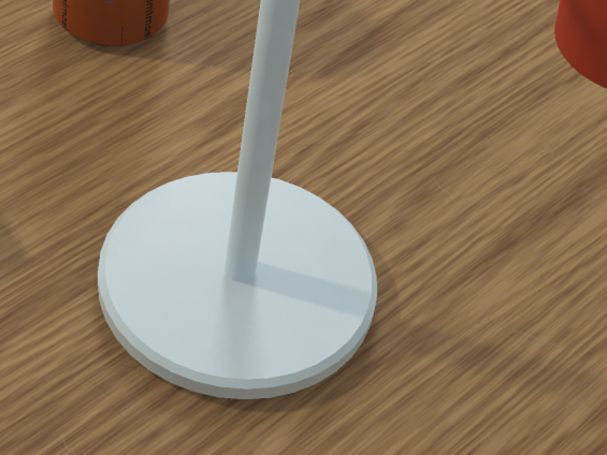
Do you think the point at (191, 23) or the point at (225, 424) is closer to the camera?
point at (225, 424)
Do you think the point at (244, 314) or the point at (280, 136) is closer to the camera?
point at (244, 314)
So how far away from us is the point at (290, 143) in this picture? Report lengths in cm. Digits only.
75.1
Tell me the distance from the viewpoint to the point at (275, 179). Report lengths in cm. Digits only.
71.3
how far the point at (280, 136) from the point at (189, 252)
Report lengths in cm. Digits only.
10.6
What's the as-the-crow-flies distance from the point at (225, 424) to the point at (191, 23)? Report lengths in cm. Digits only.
26.5
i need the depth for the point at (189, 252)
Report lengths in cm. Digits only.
67.5
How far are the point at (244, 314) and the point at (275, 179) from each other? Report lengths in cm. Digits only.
8.7
